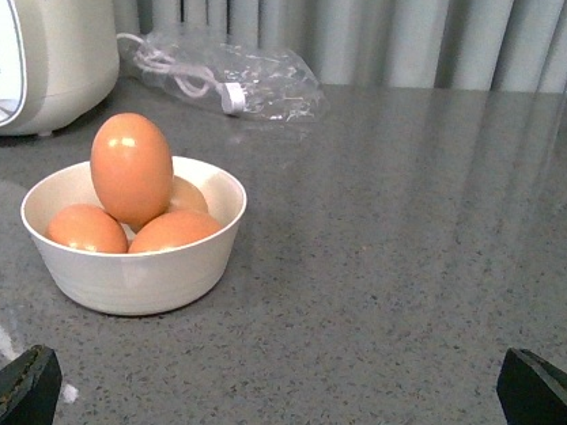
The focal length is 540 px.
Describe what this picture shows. A white bowl of brown eggs sits on a grey speckled surface, with a clear plastic item and part of a white rounded object behind it and dark gripper tips at the bottom corners.
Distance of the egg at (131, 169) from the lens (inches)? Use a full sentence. Measured from the camera, the egg at (131, 169) is 10.5 inches away.
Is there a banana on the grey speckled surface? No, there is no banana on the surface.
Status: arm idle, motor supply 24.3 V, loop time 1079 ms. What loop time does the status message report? 1079 ms
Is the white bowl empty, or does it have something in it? It has something in it
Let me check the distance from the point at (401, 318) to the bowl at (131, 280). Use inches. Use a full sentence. Between the point at (401, 318) and the bowl at (131, 280), the distance is 5.6 inches.
